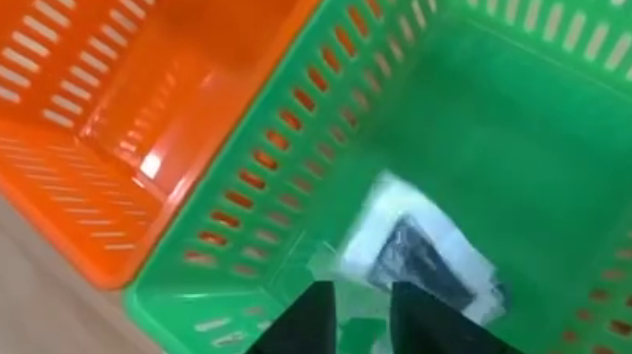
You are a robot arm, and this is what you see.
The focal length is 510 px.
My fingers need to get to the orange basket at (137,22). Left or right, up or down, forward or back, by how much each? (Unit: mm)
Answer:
left 87, up 56, forward 133
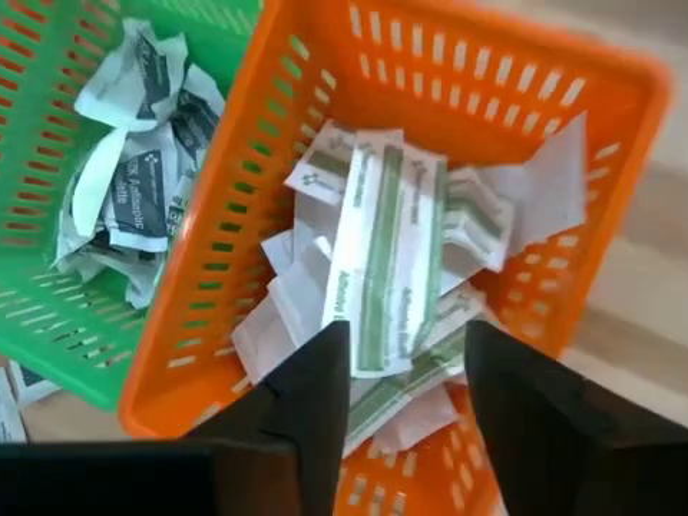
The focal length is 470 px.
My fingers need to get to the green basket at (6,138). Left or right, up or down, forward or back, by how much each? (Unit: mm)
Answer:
left 154, up 36, forward 91
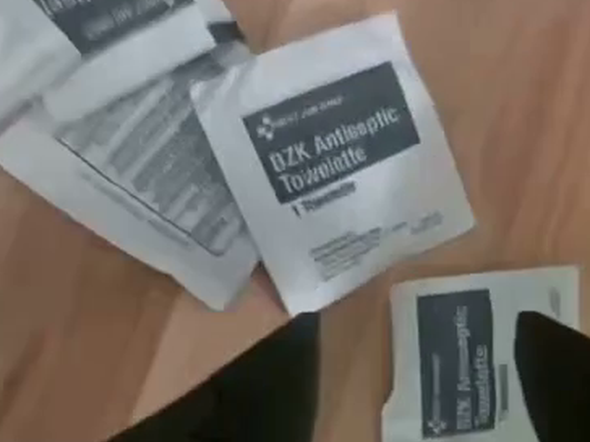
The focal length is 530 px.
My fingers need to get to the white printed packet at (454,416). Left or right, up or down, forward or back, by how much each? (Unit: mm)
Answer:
right 10, down 34, forward 15
